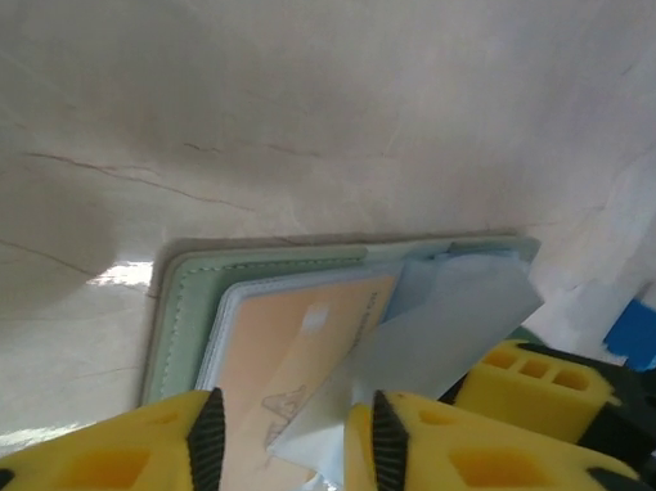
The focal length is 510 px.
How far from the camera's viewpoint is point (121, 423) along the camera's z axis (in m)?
0.07

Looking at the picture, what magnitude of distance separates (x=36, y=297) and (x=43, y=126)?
1.31 inches

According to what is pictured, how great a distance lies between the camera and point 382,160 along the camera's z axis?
0.13 metres

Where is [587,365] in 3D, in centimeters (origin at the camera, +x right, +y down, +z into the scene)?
(8.6, 4.0, 17.4)

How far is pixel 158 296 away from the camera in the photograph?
0.360 feet

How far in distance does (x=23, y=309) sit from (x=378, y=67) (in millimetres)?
91

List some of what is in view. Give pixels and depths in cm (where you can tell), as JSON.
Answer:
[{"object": "loose clear sleeve", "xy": [457, 316]}, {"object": "open card holder", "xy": [176, 316], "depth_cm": 11.1}, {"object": "orange card", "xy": [278, 366], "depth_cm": 13.8}]

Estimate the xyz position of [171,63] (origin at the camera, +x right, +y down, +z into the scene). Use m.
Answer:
(-0.027, -0.032, 0.086)

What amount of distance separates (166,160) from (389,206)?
7.0 centimetres

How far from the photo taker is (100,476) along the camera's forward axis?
0.228ft

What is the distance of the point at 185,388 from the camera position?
0.12 m

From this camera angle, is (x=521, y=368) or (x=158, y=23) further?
(x=521, y=368)

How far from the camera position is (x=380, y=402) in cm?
8.7

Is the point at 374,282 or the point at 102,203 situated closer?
the point at 102,203

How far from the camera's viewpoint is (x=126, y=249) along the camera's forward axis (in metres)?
0.10

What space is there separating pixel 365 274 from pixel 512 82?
2.89 inches

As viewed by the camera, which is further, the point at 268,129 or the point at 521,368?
the point at 521,368

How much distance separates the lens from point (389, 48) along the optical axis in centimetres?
11.6
